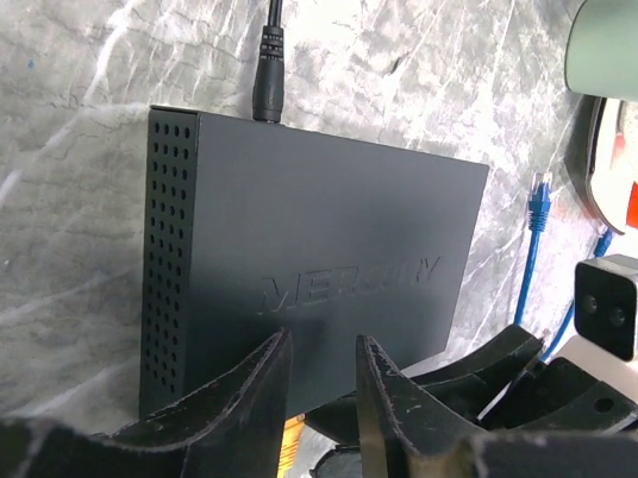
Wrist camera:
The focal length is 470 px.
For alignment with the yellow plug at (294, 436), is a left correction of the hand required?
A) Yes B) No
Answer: A) Yes
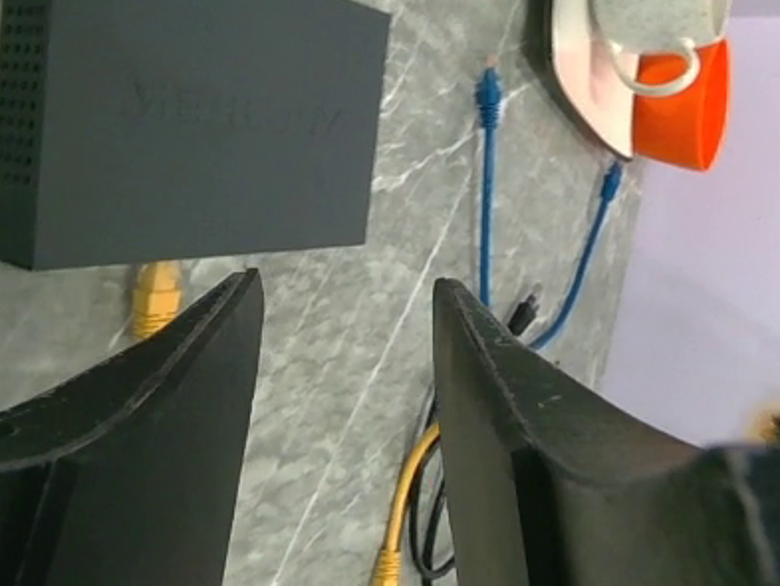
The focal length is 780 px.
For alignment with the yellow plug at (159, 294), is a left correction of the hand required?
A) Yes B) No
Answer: A) Yes
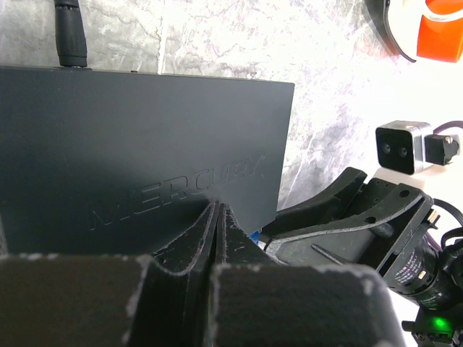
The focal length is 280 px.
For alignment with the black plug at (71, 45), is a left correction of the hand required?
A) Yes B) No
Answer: A) Yes
